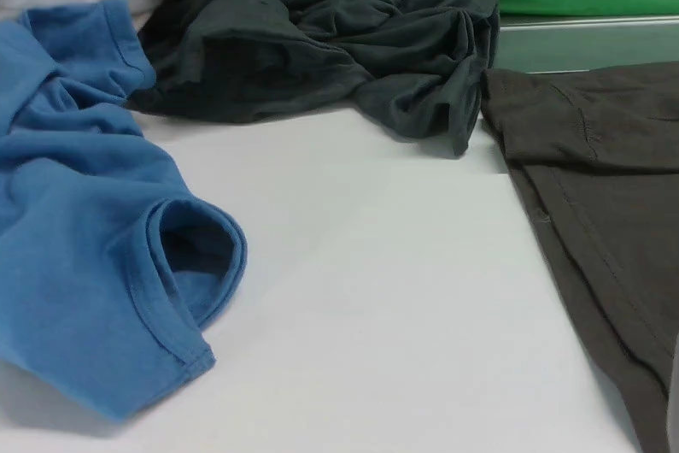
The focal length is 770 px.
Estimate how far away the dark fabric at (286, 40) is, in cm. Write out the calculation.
Physical size ≈ 23.1 cm
Endpoints: (147, 22), (485, 68)
Apparent size = sqrt((485 - 147)^2 + (68 - 22)^2) = 341 px
Distance = focal length * physical size / apparent size = 770 * 23.1 / 341 = 52.2 cm
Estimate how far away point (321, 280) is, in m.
0.368
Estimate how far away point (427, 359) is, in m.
0.326
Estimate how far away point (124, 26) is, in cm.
46.8
